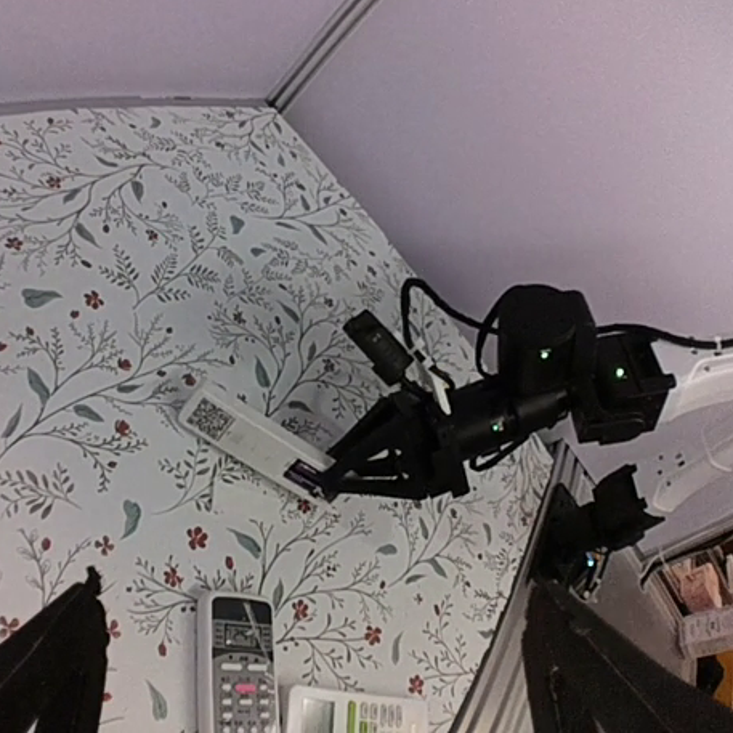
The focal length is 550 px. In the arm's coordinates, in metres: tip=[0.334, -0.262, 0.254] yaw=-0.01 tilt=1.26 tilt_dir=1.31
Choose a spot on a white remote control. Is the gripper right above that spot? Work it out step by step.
White remote control: pixel (239, 701)
Where the gripper would land: (42, 673)
Error right in the picture ≈ 0.120 m
Error up in the picture ≈ 0.002 m
Picture right, in the arm's axes = (cos(yaw), sin(yaw)) = (cos(-0.01), sin(-0.01)) = (1.000, -0.010)
Picture up, in the arm's axes = (-sin(yaw), cos(yaw)) = (0.010, 1.000)
Move = error right × picture right + error up × picture up = 0.120 × (1.000, -0.010) + 0.002 × (0.010, 1.000) = (0.120, 0.001) m
Goal = tip + move = (0.334, -0.262) + (0.120, 0.001) = (0.454, -0.261) m
Length of the move = √(0.120² + 0.001²) = 0.120 m
Lined up (within 0.02 m)? 0.120 ≥ 0.02, so no
